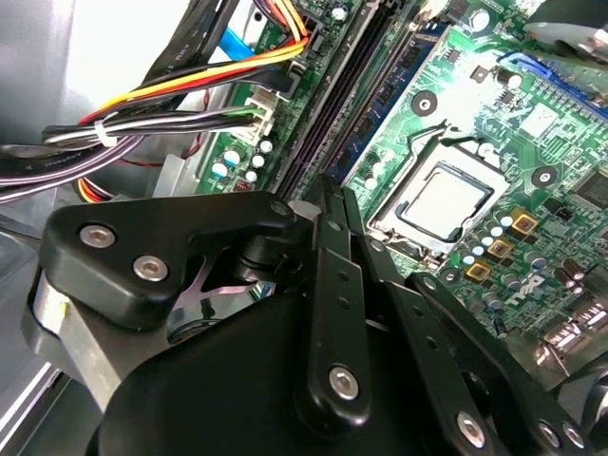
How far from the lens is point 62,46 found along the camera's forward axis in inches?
7.44

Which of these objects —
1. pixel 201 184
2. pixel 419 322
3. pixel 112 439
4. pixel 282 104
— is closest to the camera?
pixel 112 439

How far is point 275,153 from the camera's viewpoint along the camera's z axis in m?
0.18

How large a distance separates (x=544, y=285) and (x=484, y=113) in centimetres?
11.9

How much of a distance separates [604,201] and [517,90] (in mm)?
80

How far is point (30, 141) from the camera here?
21.7 cm

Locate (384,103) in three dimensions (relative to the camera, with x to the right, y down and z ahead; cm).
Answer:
(3.8, -5.7, 17.4)

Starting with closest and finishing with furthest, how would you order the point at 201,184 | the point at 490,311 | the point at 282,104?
the point at 282,104 → the point at 201,184 → the point at 490,311

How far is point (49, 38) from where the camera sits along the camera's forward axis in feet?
0.61

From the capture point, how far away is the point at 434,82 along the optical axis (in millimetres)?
170

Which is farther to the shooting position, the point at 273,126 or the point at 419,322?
the point at 273,126

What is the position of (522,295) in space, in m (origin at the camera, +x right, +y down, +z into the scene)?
(0.136, 0.044, 0.231)

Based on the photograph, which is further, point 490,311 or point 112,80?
point 490,311

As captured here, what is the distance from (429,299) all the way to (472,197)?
9.7 centimetres

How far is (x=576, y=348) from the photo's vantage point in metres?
0.23

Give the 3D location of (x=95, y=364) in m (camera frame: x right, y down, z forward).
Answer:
(-0.038, 0.026, 0.068)

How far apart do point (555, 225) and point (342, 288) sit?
172 mm

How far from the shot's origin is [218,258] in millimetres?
113

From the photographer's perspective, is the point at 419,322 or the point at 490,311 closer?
the point at 419,322

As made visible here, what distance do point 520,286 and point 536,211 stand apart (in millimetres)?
48

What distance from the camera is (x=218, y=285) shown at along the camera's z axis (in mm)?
109

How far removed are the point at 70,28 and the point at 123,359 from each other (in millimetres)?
189

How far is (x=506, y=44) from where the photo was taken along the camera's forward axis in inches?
6.31
